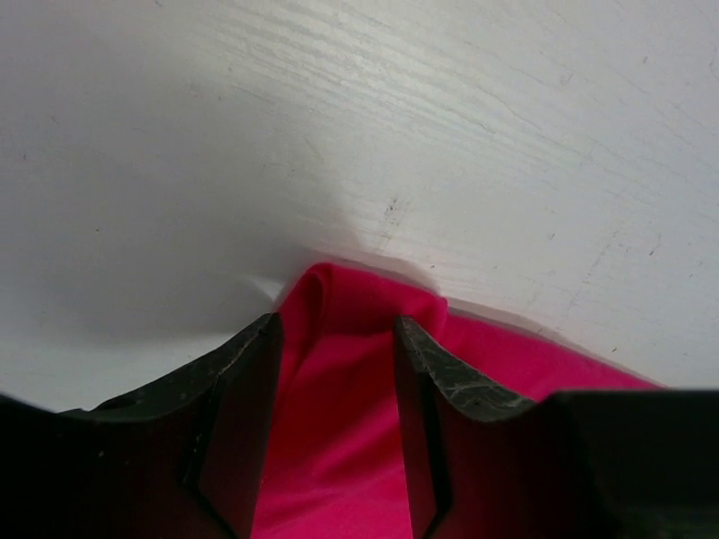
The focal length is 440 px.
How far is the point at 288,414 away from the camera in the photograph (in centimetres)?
16.2

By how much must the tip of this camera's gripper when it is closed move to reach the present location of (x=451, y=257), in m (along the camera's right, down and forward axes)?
(0.042, -0.023, 0.015)

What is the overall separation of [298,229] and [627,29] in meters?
0.123

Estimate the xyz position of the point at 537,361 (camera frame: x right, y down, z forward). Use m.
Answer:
(0.086, 0.040, 0.203)

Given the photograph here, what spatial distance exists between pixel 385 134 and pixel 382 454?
0.412ft

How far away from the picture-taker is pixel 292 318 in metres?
0.148

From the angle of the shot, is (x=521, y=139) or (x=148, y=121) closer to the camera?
(x=148, y=121)

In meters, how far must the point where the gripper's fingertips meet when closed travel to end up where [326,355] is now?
0.014

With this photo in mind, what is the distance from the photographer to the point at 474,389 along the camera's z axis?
82mm

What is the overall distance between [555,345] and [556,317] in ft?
0.048

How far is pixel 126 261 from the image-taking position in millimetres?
123

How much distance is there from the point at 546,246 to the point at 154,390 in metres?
0.155

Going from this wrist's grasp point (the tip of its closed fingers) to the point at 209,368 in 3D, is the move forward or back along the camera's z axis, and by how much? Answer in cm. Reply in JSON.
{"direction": "back", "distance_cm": 5.5}

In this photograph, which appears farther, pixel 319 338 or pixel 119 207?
pixel 319 338

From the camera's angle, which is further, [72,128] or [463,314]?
[463,314]

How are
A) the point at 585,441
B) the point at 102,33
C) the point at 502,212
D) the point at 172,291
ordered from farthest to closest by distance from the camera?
the point at 502,212, the point at 172,291, the point at 102,33, the point at 585,441

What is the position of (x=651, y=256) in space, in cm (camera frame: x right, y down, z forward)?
(14.2, -0.8, 20.7)

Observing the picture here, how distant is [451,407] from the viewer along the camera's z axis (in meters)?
0.071

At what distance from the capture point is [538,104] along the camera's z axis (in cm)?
14.2

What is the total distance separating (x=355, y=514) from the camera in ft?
0.711

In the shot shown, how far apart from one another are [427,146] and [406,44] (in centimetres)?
3.0

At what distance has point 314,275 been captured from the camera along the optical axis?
0.144 meters

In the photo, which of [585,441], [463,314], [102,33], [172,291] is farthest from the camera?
[463,314]

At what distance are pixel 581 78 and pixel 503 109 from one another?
0.029 m

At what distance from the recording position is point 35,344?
0.127 m

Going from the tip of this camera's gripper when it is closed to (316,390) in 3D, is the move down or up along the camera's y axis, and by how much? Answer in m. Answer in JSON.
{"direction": "down", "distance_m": 0.026}

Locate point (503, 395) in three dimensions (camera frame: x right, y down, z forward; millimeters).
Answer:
(27, 22, 79)
